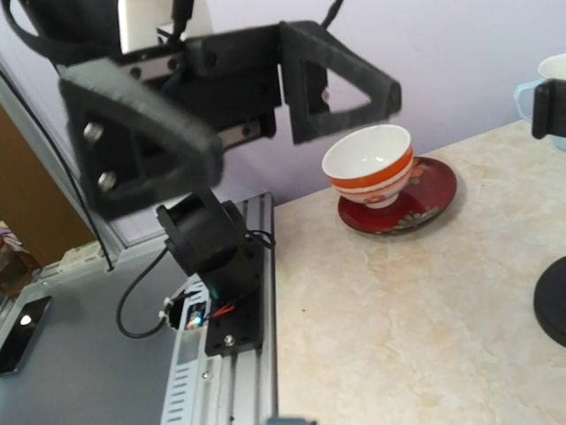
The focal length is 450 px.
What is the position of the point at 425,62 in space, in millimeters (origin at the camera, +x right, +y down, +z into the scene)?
(218, -222, 631)

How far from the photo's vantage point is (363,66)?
198 millimetres

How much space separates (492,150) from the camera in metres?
0.598

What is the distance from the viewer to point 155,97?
151 mm

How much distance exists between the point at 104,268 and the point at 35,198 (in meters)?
0.838

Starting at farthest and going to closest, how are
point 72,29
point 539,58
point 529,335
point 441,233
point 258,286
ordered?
point 539,58 → point 258,286 → point 441,233 → point 529,335 → point 72,29

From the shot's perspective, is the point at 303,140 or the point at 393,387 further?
the point at 393,387

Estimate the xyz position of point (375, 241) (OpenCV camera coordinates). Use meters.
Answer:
(0.120, 0.035, 0.553)

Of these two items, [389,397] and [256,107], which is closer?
[256,107]

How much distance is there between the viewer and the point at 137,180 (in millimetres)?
182

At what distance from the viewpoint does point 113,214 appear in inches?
7.10

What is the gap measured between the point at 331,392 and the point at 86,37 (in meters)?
0.358

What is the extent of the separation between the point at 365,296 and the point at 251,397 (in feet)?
0.538

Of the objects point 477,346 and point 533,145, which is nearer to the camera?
point 477,346

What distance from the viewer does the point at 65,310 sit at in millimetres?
702

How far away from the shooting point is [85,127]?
166 mm

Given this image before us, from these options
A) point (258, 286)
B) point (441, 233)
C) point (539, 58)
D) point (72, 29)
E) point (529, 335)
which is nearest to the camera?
point (72, 29)

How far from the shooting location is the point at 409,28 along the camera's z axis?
60.3 centimetres

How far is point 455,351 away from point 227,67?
324mm

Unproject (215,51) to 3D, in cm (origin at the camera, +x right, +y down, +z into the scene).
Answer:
(-3.0, -7.7, 20.9)

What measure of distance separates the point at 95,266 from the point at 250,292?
366 mm

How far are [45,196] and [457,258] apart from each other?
1.346 m

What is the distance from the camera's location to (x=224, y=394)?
1.480 ft
